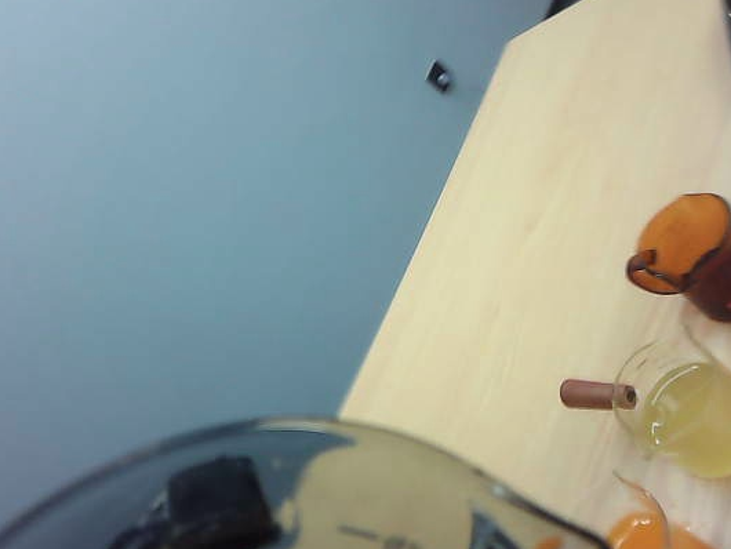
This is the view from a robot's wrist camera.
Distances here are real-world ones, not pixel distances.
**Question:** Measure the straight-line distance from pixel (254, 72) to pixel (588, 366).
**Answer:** Roughly 1534 mm in a straight line.

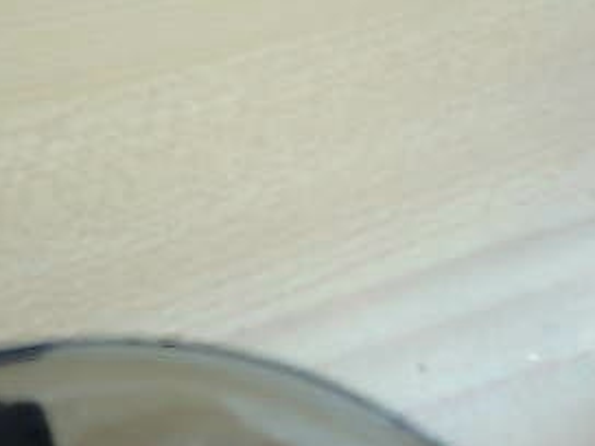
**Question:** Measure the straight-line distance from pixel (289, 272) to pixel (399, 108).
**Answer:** Roughly 48 mm in a straight line.

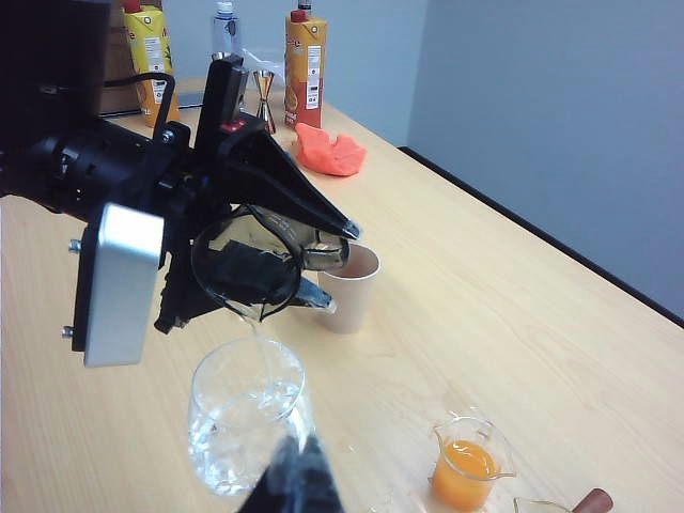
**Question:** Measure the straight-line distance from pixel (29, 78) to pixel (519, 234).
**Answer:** Roughly 727 mm in a straight line.

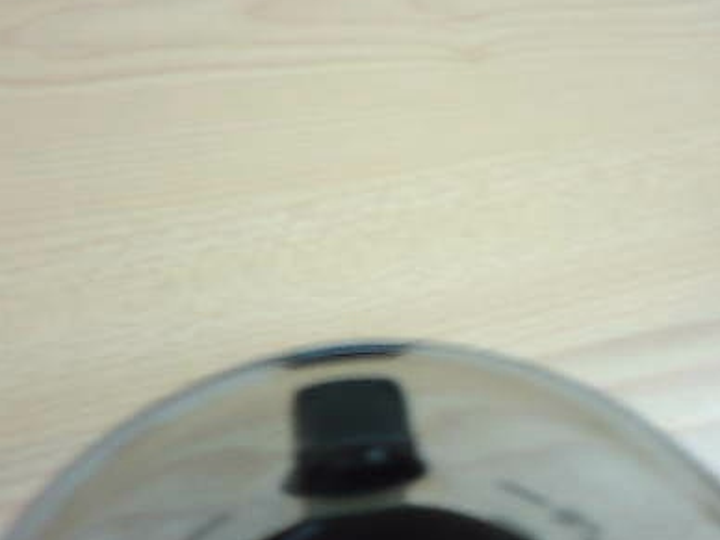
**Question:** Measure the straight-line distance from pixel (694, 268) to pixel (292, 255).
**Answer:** Roughly 84 mm in a straight line.

